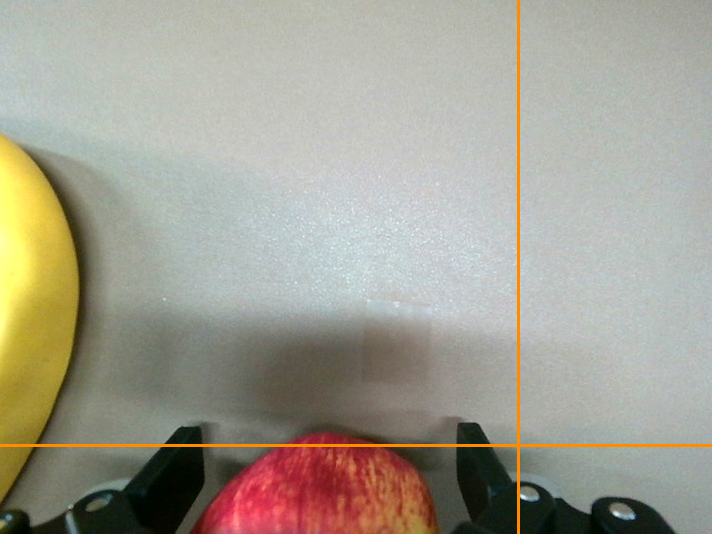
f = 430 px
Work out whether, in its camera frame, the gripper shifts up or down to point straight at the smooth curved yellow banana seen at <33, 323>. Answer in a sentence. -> From the wrist cam's viewpoint, getting the tool on the smooth curved yellow banana seen at <33, 323> means going up.
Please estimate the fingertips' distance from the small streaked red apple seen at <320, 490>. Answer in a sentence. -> Distance from the claw tips to the small streaked red apple seen at <320, 490> is estimated at 2.1 inches.
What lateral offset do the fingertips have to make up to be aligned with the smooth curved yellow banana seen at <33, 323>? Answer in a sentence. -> The lateral shift required before the jaws line up with the smooth curved yellow banana seen at <33, 323> is 3.5 inches left.
